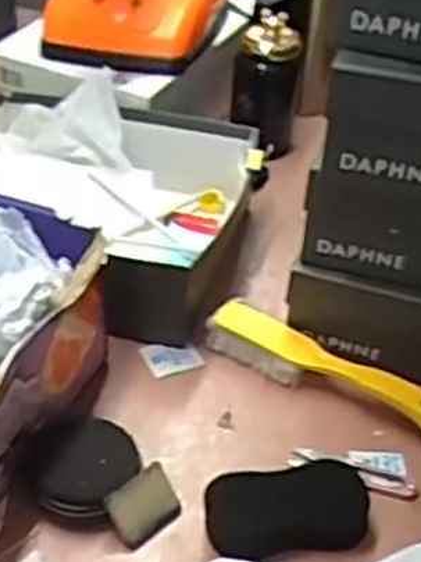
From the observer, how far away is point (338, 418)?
2.563 feet

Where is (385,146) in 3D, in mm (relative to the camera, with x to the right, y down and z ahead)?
(125, -95, 679)

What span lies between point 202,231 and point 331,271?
0.22m

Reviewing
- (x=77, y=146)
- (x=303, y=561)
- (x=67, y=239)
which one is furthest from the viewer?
(x=77, y=146)

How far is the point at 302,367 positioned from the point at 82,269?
21.8 centimetres

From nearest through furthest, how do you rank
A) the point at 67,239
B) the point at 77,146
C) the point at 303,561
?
the point at 303,561 < the point at 67,239 < the point at 77,146

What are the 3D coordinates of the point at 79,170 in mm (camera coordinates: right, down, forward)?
(-139, -116, 966)

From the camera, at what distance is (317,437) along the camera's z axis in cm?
76.3

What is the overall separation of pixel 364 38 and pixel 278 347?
0.878 ft

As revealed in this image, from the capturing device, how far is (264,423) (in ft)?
2.55

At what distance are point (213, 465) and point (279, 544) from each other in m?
0.09

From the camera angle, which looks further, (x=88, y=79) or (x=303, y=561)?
(x=88, y=79)

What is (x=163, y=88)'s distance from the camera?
0.99 m

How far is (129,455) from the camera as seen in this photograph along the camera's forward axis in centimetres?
70.3

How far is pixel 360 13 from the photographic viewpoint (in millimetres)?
662

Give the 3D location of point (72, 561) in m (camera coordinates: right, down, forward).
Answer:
(-0.104, 0.212, 0.654)

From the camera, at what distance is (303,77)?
1088 mm

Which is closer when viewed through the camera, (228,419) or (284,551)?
(284,551)

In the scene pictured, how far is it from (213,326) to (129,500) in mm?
216

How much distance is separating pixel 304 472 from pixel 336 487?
2.8cm

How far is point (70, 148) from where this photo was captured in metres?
0.98

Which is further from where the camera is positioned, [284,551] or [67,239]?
[67,239]

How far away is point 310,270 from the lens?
0.80 meters
